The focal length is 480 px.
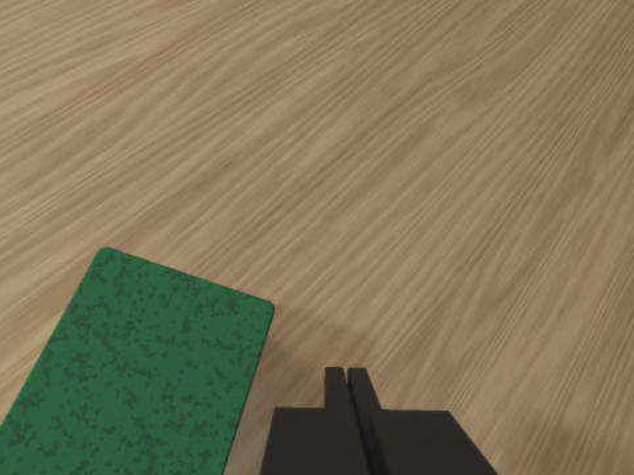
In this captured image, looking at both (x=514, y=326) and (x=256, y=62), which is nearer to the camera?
(x=514, y=326)

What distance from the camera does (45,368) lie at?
159 millimetres

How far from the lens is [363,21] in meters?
0.340

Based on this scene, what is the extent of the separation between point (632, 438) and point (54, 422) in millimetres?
261

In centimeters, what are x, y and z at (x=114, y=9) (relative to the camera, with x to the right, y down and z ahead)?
(-12.4, -14.0, 29.0)

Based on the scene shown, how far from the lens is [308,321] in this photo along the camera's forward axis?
230mm

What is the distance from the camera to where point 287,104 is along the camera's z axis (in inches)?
11.35

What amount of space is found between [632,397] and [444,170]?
0.156 meters

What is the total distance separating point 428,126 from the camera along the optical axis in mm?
308

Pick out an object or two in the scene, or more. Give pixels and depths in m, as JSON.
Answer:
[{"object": "sponge", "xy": [136, 376], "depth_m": 0.164}]

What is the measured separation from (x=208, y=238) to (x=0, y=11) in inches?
7.26

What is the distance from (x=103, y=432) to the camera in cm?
15.5

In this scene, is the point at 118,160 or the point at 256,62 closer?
the point at 118,160

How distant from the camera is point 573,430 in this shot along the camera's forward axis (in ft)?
0.778

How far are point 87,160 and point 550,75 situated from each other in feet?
1.065

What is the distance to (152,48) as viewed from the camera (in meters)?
0.284

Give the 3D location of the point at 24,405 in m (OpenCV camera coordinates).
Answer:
(-0.095, 0.054, 0.153)
